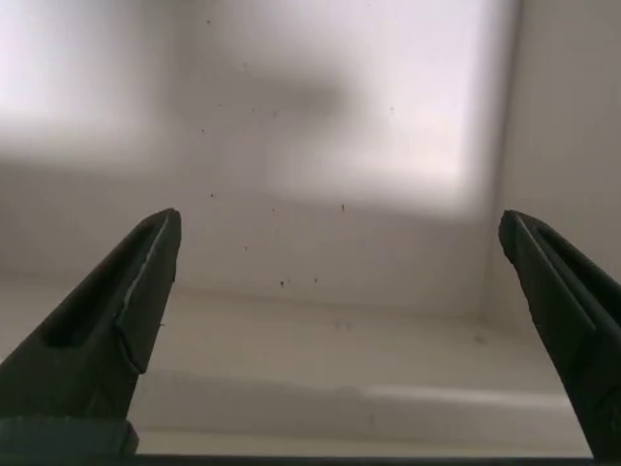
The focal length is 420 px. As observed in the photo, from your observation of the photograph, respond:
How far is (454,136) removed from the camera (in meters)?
0.270

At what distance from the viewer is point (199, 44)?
0.245 m

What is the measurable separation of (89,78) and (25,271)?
0.123m

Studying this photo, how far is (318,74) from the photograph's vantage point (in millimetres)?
256

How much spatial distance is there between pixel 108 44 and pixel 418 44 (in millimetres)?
183

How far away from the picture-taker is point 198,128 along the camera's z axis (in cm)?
25.4

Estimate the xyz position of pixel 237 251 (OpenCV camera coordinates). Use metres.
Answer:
(-0.046, 0.012, 0.267)

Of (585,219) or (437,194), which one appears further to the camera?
(437,194)

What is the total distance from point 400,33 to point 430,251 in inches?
5.45

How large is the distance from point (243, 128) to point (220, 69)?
36 millimetres

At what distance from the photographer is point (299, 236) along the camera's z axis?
270 millimetres

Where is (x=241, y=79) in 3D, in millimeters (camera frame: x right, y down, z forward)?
(-41, -91, 251)

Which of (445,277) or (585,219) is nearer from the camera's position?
(585,219)

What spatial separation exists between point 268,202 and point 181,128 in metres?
0.068

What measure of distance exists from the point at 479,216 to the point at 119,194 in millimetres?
229

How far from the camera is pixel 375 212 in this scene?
27.3 cm

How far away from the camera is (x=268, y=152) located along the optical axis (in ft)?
0.858

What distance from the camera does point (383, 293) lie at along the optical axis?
0.282 m

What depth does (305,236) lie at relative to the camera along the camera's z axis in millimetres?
271

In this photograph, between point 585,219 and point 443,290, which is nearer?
point 585,219

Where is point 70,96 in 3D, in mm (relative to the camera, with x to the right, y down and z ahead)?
(-139, -79, 244)
